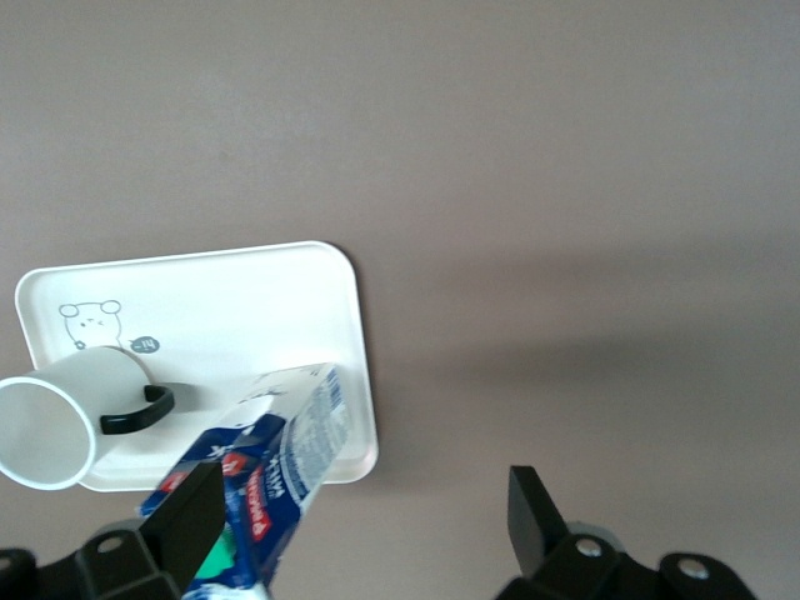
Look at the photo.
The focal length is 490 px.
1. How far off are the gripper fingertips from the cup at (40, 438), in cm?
Around 38.5 cm.
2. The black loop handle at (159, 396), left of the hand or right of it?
Left.
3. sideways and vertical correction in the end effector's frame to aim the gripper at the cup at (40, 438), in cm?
Left by 29.3 cm, down by 8.3 cm.
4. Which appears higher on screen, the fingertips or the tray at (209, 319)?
The tray at (209, 319).
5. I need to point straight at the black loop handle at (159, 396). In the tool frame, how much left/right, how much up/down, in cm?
Left by 19.8 cm, down by 5.2 cm.
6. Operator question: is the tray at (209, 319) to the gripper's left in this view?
Yes.
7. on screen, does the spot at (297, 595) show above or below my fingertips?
Below.
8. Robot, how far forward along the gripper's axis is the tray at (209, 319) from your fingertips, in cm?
Around 26.2 cm.
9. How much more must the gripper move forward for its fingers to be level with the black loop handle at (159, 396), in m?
Around 0.250 m.
